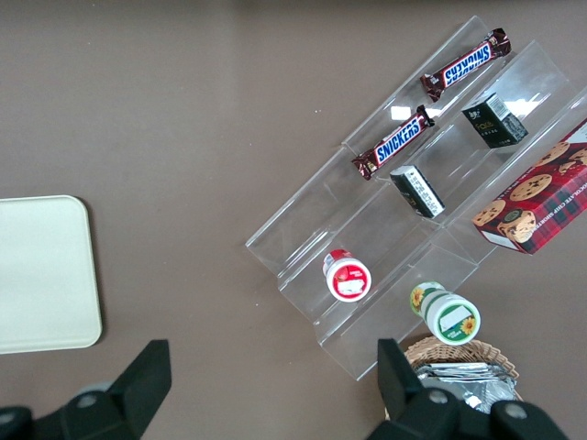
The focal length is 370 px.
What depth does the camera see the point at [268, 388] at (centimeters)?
63.4

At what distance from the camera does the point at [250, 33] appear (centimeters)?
56.4

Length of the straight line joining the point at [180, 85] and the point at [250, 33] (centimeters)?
13.6

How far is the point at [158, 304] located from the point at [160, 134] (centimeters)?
28.0

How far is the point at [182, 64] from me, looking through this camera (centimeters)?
56.6

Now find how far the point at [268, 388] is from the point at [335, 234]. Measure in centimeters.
29.5

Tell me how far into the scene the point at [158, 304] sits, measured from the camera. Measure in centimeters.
60.9

